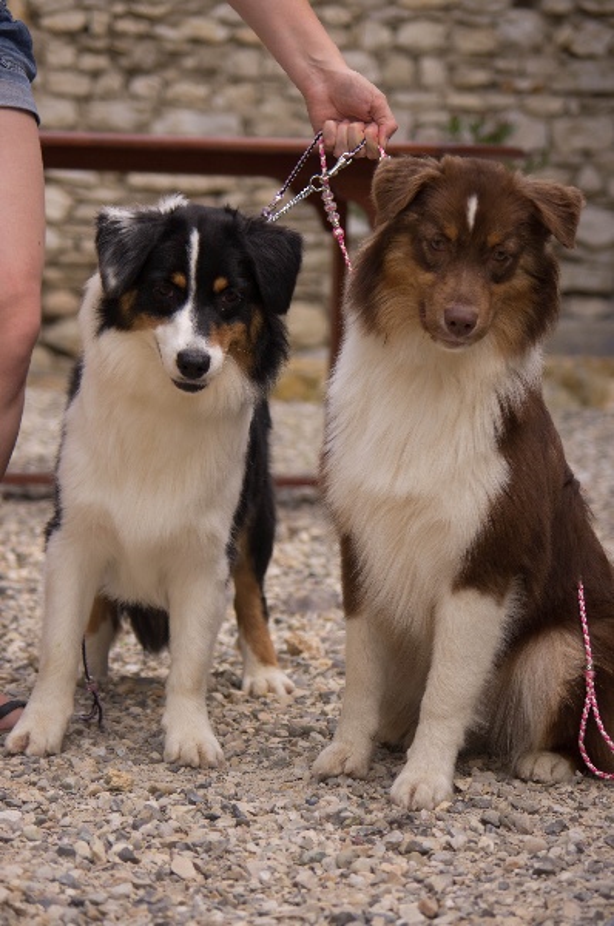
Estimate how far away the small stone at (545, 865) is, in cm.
263.7
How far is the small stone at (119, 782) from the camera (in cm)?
307.4
